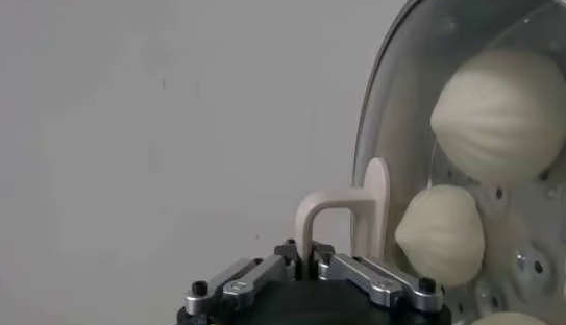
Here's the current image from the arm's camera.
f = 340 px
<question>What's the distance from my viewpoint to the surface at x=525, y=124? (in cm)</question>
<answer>about 17.0 cm</answer>
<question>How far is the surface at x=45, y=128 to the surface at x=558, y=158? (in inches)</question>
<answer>about 23.0 in</answer>
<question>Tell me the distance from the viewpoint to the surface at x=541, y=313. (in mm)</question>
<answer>about 192 mm</answer>
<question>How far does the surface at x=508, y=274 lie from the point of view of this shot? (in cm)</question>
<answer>about 22.0 cm</answer>
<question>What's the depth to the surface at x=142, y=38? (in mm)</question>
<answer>about 486 mm</answer>
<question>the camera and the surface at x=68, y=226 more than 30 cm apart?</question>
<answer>yes</answer>
